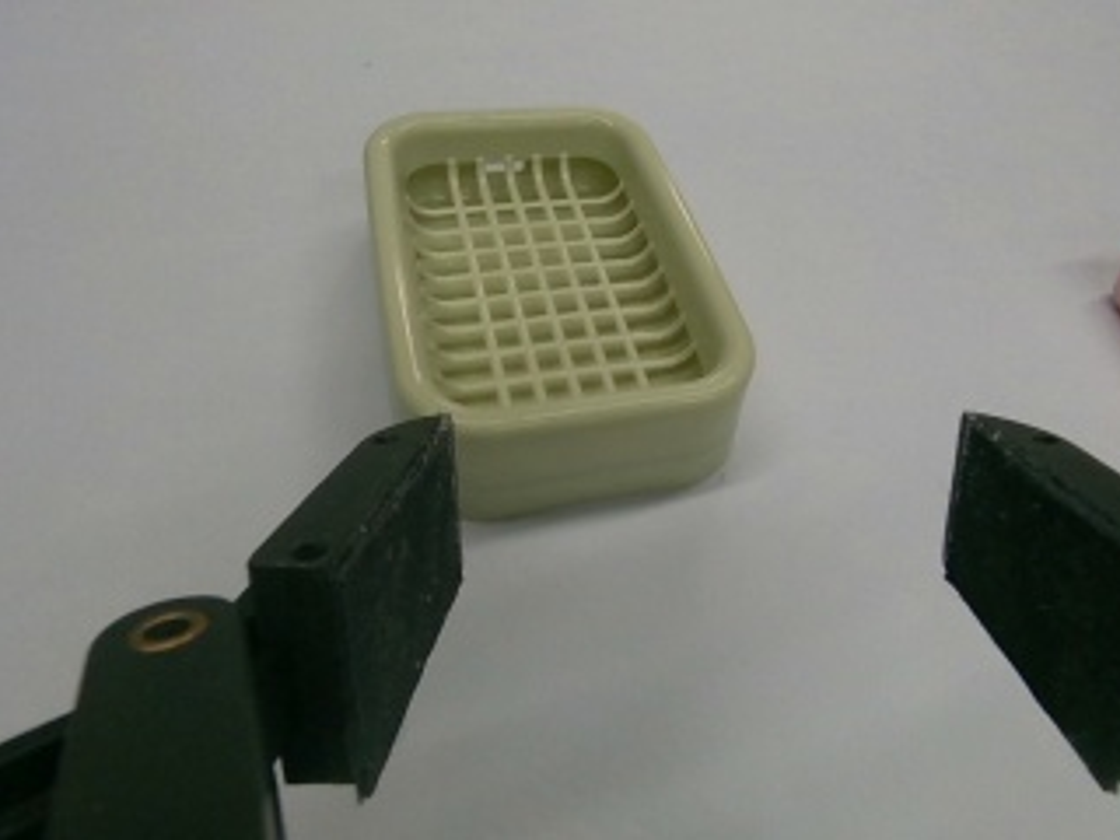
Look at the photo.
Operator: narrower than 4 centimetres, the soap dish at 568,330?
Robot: no
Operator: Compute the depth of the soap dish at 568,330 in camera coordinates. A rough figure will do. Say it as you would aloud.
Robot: twenty-one centimetres
